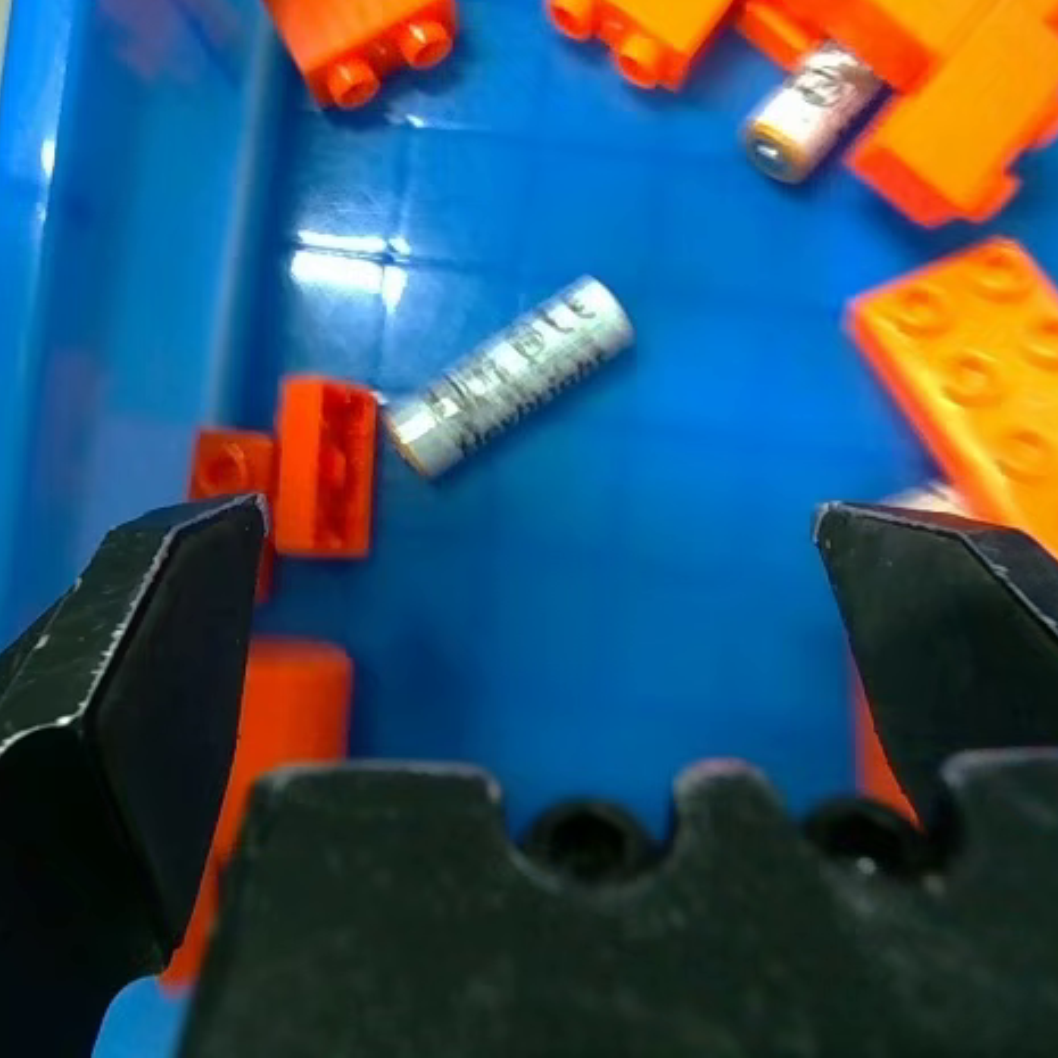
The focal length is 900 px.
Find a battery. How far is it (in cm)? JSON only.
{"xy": [565, 340], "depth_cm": 14.5}
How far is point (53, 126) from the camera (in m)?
0.103
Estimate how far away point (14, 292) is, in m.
0.102
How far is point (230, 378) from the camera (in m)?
0.152
